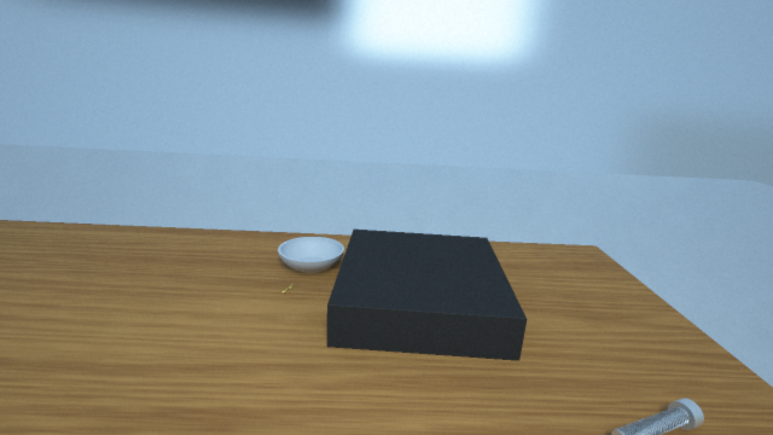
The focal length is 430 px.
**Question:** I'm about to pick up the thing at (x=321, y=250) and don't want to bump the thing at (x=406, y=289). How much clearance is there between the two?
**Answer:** 1.0 cm

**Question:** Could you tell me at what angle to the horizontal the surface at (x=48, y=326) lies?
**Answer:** 0°

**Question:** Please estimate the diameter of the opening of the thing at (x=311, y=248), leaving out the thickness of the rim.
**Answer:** 9.4 cm

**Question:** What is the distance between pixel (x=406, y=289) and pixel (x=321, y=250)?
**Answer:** 24.0 cm

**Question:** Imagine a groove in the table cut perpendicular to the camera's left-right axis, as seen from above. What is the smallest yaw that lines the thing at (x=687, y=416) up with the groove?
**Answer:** 66°

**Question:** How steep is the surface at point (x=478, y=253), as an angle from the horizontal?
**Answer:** 0°

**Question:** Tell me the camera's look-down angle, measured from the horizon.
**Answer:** 19°

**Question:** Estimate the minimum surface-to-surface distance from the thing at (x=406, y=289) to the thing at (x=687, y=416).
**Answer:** 11.9 cm

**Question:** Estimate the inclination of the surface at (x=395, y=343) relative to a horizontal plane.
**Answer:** 90°

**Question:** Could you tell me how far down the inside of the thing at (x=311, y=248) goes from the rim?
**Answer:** 2.6 cm

